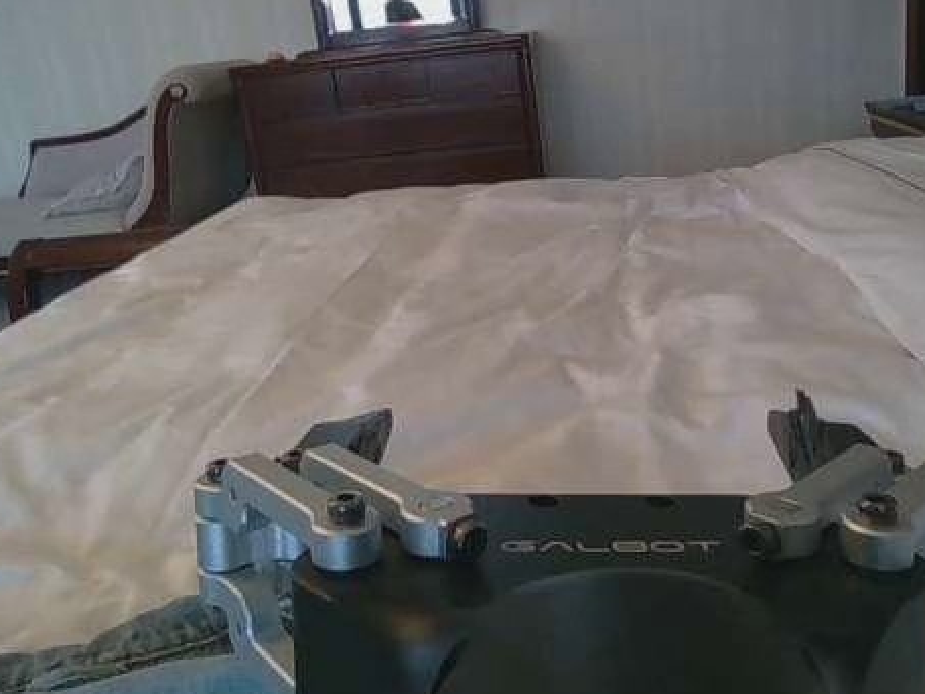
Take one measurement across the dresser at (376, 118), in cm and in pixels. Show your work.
Physical size: about 114.5 cm
Edge pixels: (246, 132), (536, 102)
Size in the image = sqrt((536 - 246)^2 + (132 - 102)^2) = 292 px
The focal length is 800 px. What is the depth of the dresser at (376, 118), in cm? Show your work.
Distance = focal length * physical size / size in the image = 800 * 114.5 / 292 = 313.7 cm
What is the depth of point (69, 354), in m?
0.907
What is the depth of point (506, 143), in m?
3.064
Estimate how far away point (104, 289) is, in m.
1.125
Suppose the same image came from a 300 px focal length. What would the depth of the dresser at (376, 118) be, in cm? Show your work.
Distance = focal length * physical size / size in the image = 300 * 114.5 / 292 = 117.6 cm
